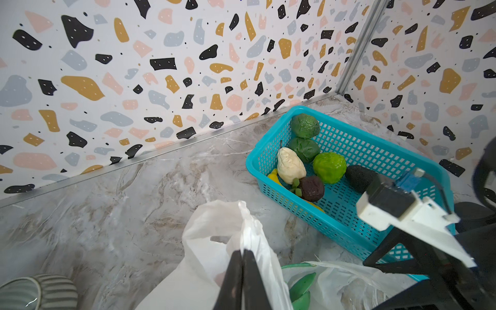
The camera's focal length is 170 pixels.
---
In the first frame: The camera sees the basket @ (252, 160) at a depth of 14.0 in.
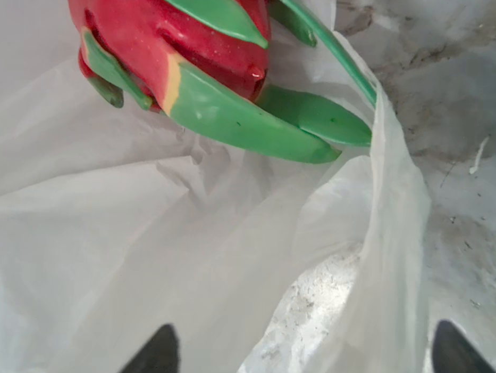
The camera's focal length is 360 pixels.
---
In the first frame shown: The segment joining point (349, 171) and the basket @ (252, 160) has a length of 10.1 in.
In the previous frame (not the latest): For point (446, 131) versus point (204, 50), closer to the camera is point (204, 50).
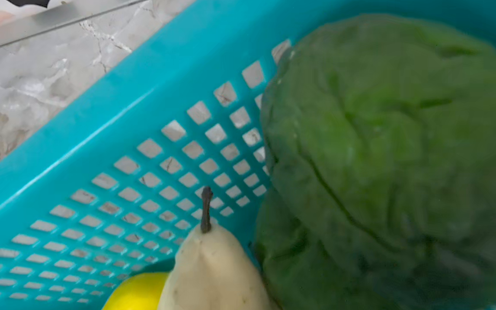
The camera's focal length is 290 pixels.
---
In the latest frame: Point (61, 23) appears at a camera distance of 10.6 in.
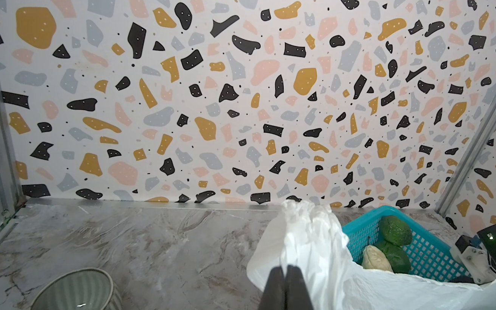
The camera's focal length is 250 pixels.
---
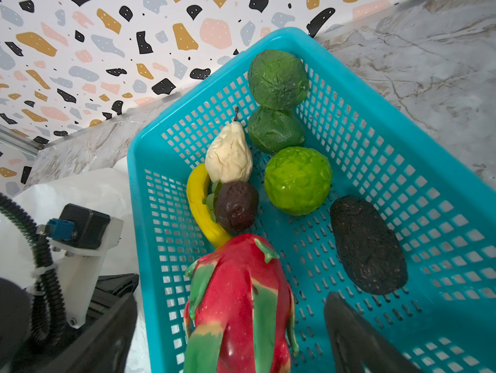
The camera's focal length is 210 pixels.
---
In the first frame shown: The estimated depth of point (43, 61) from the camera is 11.8 in.
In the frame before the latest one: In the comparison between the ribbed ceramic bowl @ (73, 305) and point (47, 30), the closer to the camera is the ribbed ceramic bowl @ (73, 305).
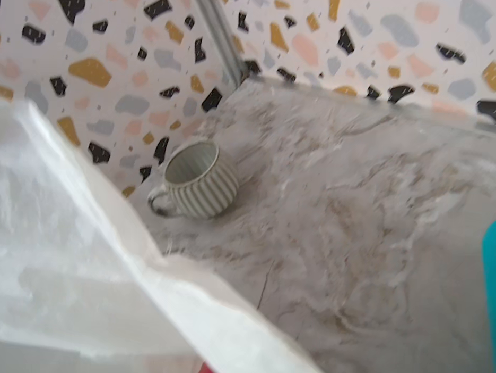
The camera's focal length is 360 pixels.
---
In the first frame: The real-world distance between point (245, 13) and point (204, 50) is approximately 4.9 in.
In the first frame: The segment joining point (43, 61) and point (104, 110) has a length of 4.4 in.
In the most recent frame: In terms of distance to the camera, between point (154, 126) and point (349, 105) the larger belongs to point (154, 126).
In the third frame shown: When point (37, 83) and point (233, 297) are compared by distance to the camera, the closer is point (233, 297).
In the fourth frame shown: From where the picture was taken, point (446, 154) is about 29.4 in away.
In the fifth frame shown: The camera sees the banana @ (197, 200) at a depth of 11.5 in.
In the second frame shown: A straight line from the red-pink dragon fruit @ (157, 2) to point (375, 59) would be 4.4 in long.
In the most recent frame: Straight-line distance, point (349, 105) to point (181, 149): 11.1 in.
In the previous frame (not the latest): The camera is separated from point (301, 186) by 8.4 in.
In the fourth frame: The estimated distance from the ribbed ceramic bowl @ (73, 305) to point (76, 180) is 11.4 in.
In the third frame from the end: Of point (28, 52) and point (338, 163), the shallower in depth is point (28, 52).
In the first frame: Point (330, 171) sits 16.1 in from the camera.
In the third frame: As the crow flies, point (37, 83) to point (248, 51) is 9.8 in.
